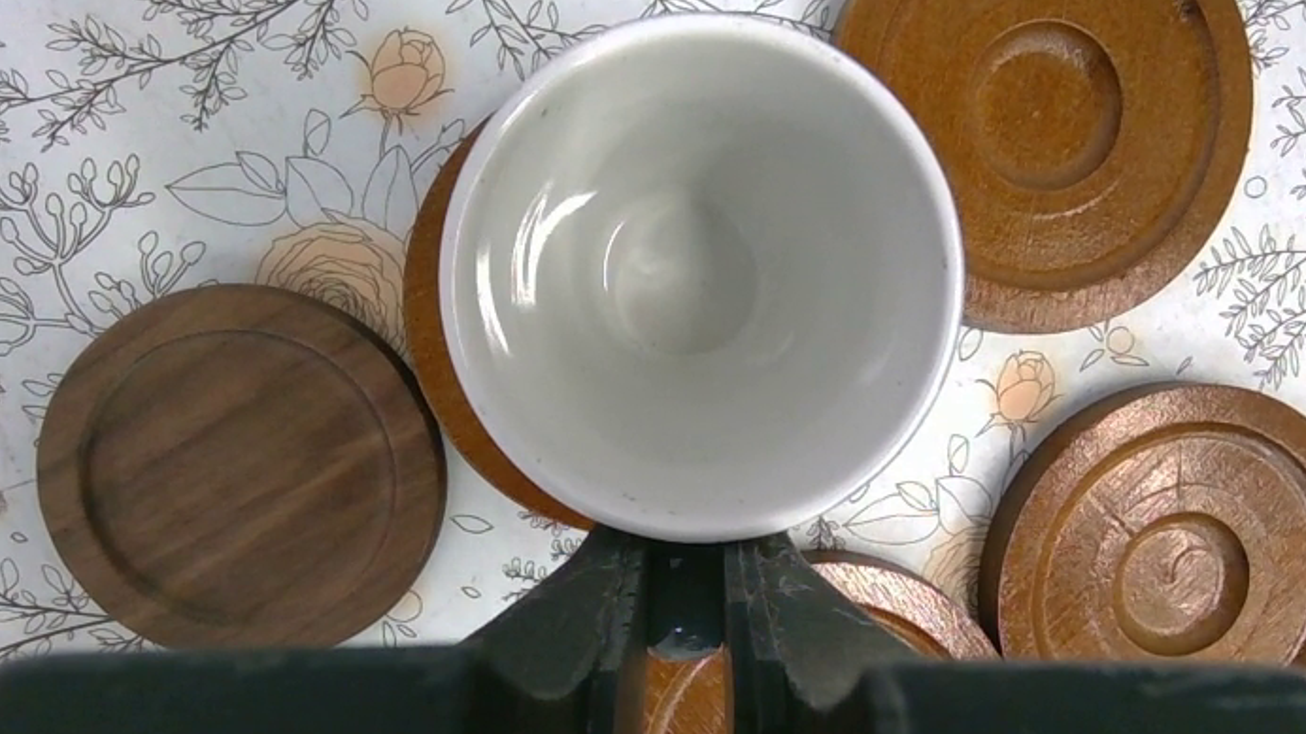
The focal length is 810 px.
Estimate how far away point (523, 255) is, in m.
0.112
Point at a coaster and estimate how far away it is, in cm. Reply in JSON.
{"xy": [242, 461], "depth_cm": 18.6}
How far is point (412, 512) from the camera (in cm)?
19.2
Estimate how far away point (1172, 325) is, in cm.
21.8
